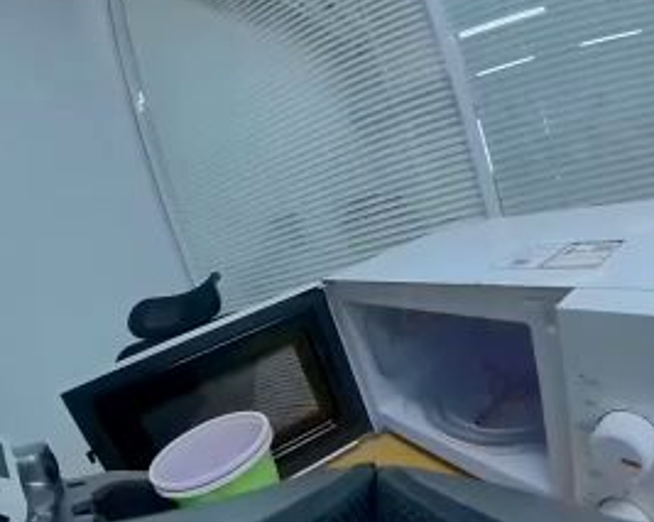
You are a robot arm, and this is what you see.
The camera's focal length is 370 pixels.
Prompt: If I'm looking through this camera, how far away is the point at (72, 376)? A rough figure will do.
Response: I'd say 116 cm.

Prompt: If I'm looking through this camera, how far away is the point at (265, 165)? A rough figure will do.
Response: I'd say 114 cm.

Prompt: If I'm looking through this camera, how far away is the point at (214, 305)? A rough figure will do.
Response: I'd say 112 cm.

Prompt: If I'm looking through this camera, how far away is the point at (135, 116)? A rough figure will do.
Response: I'd say 137 cm.

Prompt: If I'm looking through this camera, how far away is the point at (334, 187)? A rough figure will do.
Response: I'd say 104 cm.

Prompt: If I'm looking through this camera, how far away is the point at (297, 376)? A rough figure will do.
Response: I'd say 51 cm.

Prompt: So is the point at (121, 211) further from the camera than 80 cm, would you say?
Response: yep

